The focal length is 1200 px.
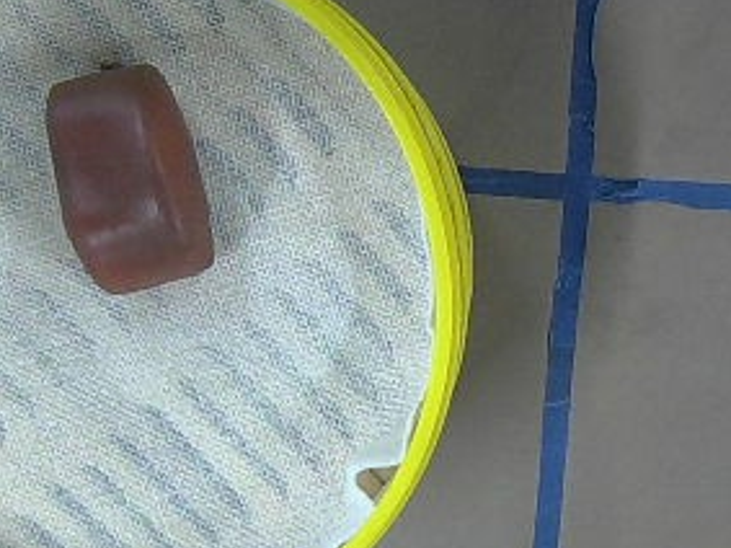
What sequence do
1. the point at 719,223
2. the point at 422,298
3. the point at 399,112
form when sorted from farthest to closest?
the point at 719,223
the point at 422,298
the point at 399,112

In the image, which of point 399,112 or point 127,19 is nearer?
point 399,112

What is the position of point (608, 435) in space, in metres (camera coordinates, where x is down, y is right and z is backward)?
(0.063, 0.095, -0.463)

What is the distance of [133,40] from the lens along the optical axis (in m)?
0.38

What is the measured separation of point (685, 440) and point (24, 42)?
276mm

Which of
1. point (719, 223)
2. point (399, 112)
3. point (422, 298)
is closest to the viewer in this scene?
point (399, 112)

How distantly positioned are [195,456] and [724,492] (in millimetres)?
211

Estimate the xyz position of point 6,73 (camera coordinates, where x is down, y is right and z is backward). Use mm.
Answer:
(-59, -106, -379)

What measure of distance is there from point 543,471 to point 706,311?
9.0 centimetres

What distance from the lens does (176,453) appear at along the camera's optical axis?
0.39m

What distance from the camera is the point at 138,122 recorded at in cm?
34.4

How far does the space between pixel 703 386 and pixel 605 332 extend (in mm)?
45

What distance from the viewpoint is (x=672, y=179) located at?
450 millimetres

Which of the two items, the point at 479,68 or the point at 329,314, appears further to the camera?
the point at 479,68

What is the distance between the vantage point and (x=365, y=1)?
1.487ft

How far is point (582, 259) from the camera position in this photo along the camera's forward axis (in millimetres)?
456

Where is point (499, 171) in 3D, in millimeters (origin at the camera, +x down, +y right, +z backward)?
(-39, 51, -456)

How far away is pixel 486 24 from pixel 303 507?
0.19 metres

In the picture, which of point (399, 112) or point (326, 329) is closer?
point (399, 112)

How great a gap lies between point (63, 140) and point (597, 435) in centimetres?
23.2

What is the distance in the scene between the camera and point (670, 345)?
45.7 centimetres

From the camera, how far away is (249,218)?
380mm

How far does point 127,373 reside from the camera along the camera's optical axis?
0.39 m
